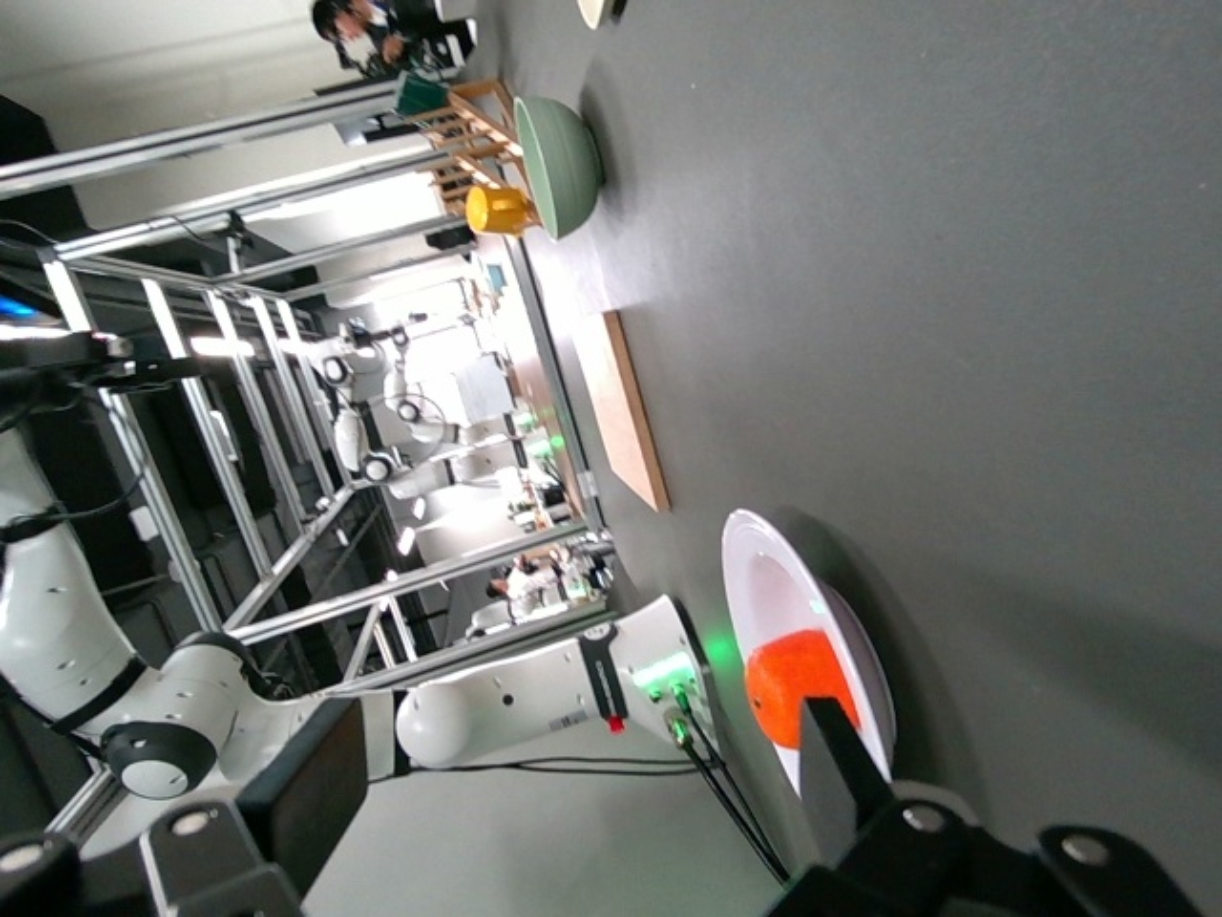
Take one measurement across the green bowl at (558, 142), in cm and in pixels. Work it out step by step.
Physical span ≈ 11.7 cm
Edge pixels: (549, 97), (575, 229)
Apparent span = √((575 − 549)² + (229 − 97)²) = 135 px
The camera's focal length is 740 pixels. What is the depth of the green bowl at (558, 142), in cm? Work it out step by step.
Distance = focal length × physical span / apparent span = 740 × 11.7 / 135 = 64.1 cm
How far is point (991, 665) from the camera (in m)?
0.287
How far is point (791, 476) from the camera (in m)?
0.443
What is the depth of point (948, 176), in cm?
22.9
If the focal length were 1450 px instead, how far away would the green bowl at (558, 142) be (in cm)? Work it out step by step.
Distance = focal length × physical span / apparent span = 1450 × 11.7 / 135 = 125.7 cm
